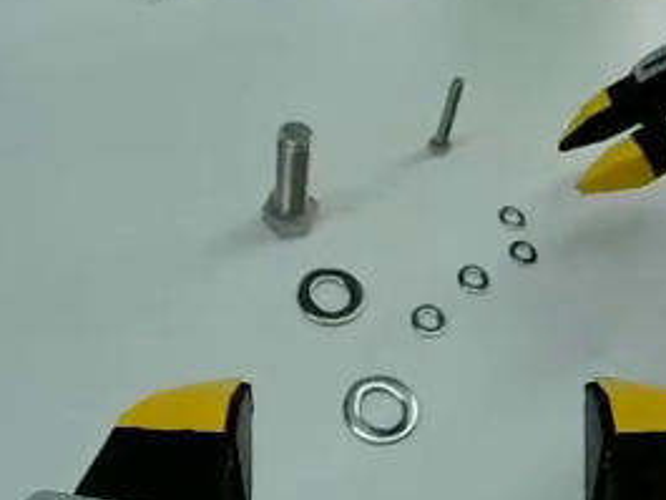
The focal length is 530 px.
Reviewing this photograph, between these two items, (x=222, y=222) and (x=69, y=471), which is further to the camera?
(x=222, y=222)

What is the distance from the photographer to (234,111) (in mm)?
383

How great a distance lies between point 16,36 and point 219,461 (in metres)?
0.501

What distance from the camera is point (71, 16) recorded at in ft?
1.485

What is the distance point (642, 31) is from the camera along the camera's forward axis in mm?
601

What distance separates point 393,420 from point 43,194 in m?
0.251

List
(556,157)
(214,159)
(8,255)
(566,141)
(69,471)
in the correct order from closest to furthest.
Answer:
(69,471) < (8,255) < (566,141) < (214,159) < (556,157)

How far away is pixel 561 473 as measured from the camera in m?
0.231

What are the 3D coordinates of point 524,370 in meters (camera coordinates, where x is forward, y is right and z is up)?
(0.269, 0.100, -0.068)

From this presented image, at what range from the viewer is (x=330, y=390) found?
0.833 feet

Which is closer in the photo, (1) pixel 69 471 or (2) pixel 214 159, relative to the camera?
(1) pixel 69 471

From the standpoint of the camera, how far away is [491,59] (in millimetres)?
479

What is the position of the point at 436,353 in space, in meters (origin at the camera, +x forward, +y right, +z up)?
(0.273, 0.053, -0.055)

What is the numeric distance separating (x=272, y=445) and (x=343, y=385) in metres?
0.047

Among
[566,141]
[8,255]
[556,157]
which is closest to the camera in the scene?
[8,255]

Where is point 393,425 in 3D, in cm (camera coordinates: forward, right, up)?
(24.5, 2.7, -8.5)

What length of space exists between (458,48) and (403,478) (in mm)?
409

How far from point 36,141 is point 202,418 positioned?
1.059ft

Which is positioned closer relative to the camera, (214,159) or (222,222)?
(222,222)

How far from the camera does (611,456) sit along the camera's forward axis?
8.1cm

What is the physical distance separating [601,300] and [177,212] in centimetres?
26.8

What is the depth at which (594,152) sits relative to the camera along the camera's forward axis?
0.398m

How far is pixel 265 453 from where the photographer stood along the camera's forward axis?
23.0 centimetres
